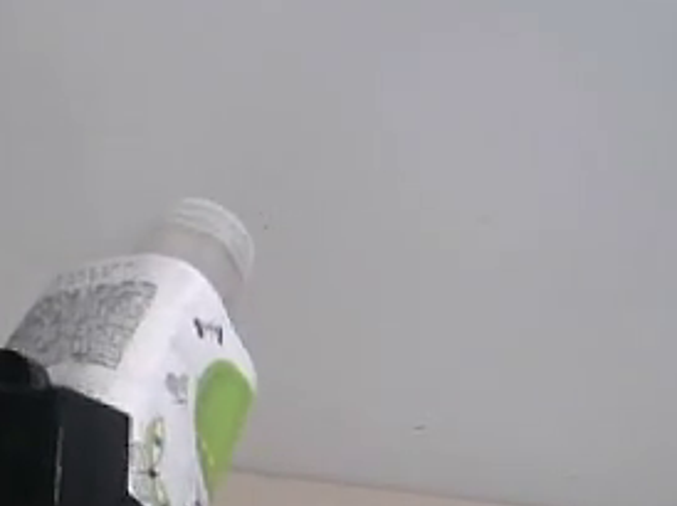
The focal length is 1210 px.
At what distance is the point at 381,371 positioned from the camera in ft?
2.281

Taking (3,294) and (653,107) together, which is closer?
(653,107)

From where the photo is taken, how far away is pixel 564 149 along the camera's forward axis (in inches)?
25.19

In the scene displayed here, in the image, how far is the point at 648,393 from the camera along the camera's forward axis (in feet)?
2.191

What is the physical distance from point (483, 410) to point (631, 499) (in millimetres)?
90

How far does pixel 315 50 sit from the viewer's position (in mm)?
650

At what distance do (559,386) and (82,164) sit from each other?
0.294 metres

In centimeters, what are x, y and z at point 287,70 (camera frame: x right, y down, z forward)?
(-2.7, -9.8, 65.6)

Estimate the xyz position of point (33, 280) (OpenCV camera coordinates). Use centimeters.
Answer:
(-18.6, 1.6, 72.7)

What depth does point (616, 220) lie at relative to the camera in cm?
64.5

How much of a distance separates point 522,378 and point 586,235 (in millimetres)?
87

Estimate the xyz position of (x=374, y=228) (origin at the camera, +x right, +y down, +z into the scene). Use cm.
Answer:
(1.9, -1.3, 67.2)

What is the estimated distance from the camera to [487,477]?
0.701m

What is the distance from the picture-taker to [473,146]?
25.53 inches

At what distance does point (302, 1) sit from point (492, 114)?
0.115 meters

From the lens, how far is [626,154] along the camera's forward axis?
24.97 inches

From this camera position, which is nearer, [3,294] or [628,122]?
[628,122]

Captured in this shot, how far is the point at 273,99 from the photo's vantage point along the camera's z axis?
663 millimetres

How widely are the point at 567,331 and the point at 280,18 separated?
225 mm

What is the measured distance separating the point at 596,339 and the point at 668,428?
60 mm
